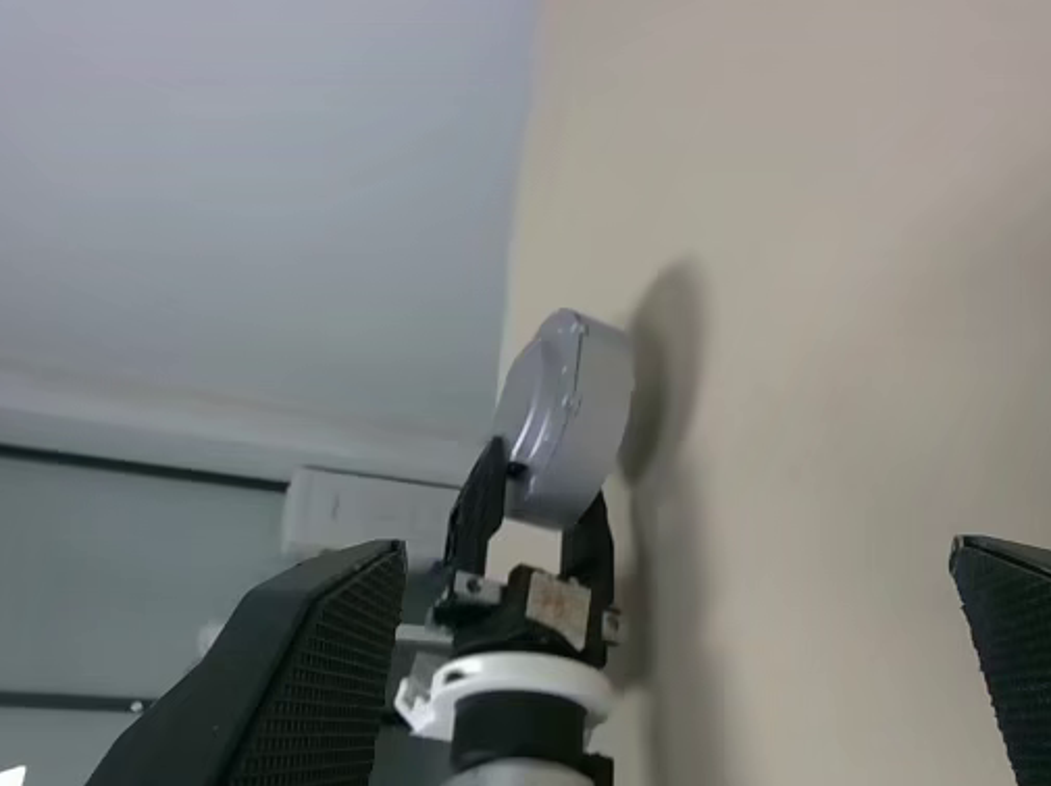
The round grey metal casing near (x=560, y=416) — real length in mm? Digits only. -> 86
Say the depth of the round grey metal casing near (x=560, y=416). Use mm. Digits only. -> 314
